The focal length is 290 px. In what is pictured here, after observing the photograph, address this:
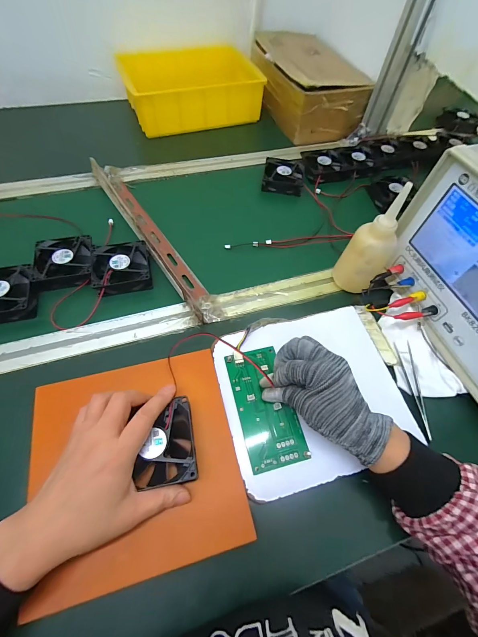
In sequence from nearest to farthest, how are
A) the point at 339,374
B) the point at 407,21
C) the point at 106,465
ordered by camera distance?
the point at 106,465, the point at 339,374, the point at 407,21

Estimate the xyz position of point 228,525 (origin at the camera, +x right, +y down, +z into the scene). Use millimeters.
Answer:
(-10, 192, 270)

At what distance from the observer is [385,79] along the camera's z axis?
572 millimetres

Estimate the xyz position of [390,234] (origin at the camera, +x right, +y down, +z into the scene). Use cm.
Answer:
(19.0, -10.6, 36.6)

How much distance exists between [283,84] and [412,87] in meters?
0.262

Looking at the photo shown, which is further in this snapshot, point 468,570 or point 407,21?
point 407,21

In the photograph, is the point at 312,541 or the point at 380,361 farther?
the point at 380,361

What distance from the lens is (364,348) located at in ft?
1.277

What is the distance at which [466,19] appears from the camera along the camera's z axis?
0.436 metres

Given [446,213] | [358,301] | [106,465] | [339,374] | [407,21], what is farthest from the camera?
[407,21]

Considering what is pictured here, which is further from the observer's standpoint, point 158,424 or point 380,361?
point 380,361

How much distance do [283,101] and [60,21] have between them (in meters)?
1.459

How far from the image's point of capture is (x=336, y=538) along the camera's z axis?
1.008 ft

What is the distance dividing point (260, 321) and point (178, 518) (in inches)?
9.22

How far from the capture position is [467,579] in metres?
0.253

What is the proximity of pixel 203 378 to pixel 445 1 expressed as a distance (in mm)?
685

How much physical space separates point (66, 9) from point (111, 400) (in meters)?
2.034

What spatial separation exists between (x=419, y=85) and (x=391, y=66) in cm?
9.6

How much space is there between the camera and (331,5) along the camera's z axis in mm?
686

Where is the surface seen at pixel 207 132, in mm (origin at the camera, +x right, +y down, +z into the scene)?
(-72, -431, 677)

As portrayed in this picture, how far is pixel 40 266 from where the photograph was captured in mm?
421

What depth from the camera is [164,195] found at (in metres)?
0.547

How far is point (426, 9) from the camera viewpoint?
1.574 feet
